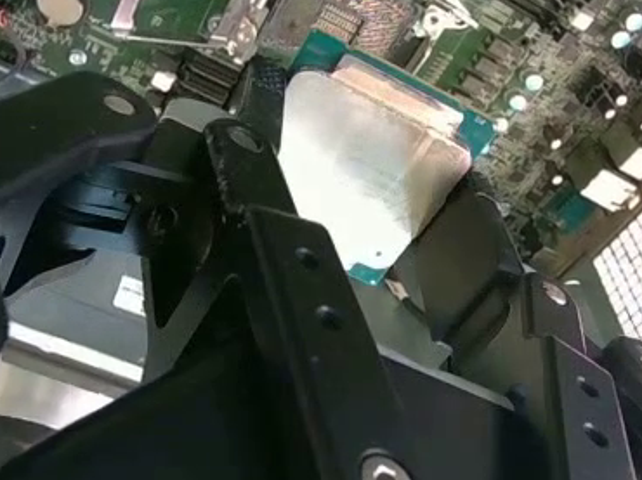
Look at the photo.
- Estimate how far from the lens the spot at pixel (73, 101) is.
[A] 0.8 inches
[B] 8.0 inches
[C] 3.8 inches
[D] 1.8 inches
- C
- Guess how far the spot at pixel (557, 188) is from the lens.
[A] 14.2 inches
[B] 8.9 inches
- A
- Guess how far the spot at pixel (450, 222) is from the lens.
[A] 11.8 inches
[B] 5.8 inches
- B
- Roughly how far is the spot at pixel (450, 222) from the spot at pixel (500, 373) in the actual scene?
[A] 2.6 inches
[B] 3.7 inches
[C] 1.8 inches
[D] 1.3 inches
- C
- I'm trying to tell which is farther from the camera, the spot at pixel (500, 373) or the spot at pixel (559, 196).
[A] the spot at pixel (500, 373)
[B] the spot at pixel (559, 196)
- B
- Give an estimate of the distance between the spot at pixel (104, 118) and the spot at pixel (271, 378).
[A] 1.0 inches
[B] 0.5 inches
[C] 1.9 inches
- C
- How distant is the spot at pixel (559, 196) from the spot at pixel (557, 188)? I need it in inches.
- 0.2 inches
